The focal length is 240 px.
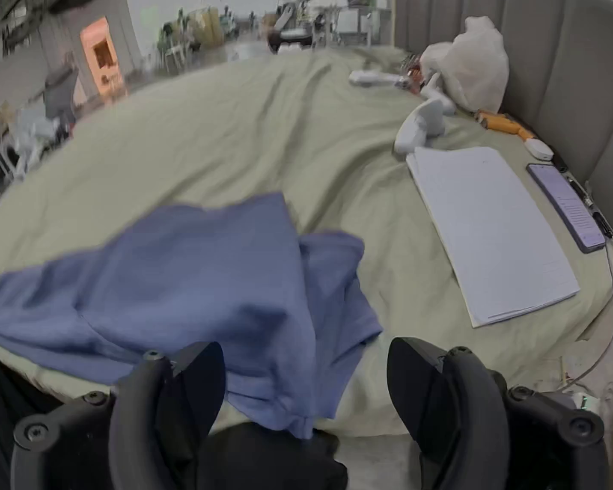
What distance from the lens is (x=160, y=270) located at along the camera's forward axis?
0.657 ft

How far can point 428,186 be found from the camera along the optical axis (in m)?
0.23

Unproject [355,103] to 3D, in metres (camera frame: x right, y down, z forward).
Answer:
(0.089, -0.255, 0.385)

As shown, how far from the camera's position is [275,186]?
0.845 ft

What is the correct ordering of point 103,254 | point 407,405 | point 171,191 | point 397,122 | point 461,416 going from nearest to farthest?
point 461,416 → point 407,405 → point 103,254 → point 171,191 → point 397,122

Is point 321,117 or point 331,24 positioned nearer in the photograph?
point 321,117

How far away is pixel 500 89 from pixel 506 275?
15.39 inches

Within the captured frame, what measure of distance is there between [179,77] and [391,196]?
41.39 inches

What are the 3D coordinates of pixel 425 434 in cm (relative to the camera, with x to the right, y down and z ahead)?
(5.2, 8.5, 7.9)

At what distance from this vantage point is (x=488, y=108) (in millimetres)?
327

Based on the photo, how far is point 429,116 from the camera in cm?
28.4

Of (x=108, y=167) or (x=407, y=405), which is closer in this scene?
(x=407, y=405)

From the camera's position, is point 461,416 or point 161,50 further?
point 161,50

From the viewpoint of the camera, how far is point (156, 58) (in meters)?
4.20

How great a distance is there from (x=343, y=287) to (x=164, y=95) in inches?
32.90

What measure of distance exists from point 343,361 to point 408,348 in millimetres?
50

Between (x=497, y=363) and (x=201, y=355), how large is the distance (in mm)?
194

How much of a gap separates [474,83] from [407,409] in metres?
0.50

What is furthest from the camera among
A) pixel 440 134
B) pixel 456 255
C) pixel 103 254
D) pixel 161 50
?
pixel 161 50

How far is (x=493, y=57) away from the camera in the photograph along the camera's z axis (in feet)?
0.83

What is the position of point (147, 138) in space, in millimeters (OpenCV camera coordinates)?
(-326, -212, 397)

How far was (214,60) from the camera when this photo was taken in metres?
3.56

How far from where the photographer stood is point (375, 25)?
8.923 ft
